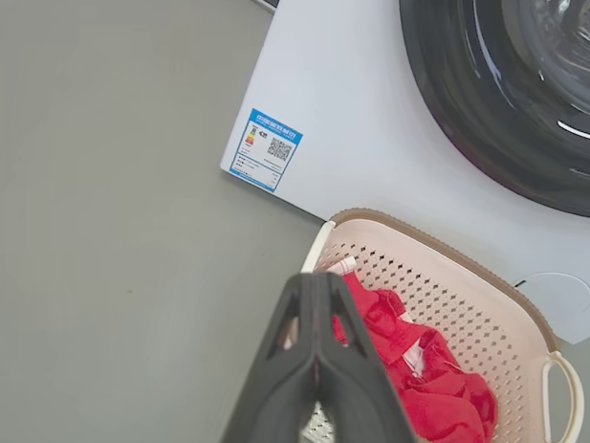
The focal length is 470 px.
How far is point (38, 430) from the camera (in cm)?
37.5
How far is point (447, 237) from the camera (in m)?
0.600
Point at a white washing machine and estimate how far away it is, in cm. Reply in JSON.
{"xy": [589, 74], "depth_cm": 45.4}
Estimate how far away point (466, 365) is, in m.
0.573
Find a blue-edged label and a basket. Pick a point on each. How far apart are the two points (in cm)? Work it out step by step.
Blue-edged label: pixel (271, 141), depth: about 56.4 cm
Basket: pixel (462, 300), depth: about 55.5 cm
Offset across the image: about 29.6 cm
Depth offset = 56.4 - 55.5 = 0.9 cm
Total distance = sqrt(offset across the image^2 + depth offset^2) = sqrt(29.6^2 + 0.9^2) = 29.6 cm
